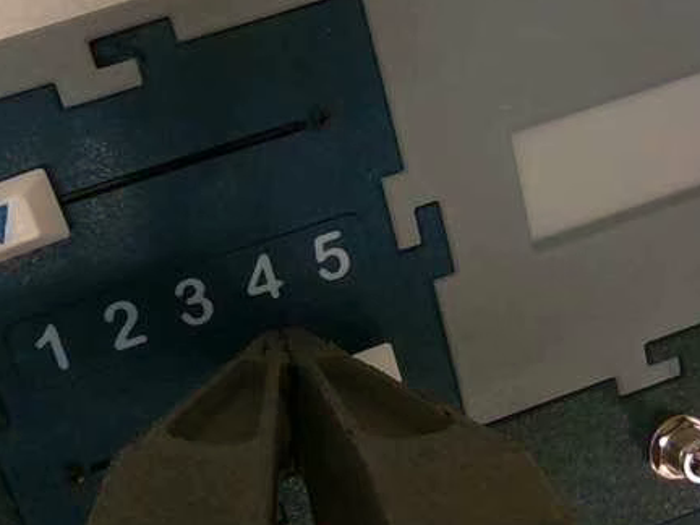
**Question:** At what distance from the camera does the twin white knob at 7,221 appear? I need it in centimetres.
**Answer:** 11.3 cm, roughly.

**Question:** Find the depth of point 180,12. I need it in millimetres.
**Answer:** It's about 128 mm away.

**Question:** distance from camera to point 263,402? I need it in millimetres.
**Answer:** Depth: 101 mm.

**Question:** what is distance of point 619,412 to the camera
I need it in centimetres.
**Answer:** Its depth is about 17.6 cm.

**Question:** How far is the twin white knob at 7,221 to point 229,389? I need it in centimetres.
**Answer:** Somewhere around 4.9 cm.

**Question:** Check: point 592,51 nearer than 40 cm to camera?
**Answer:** yes

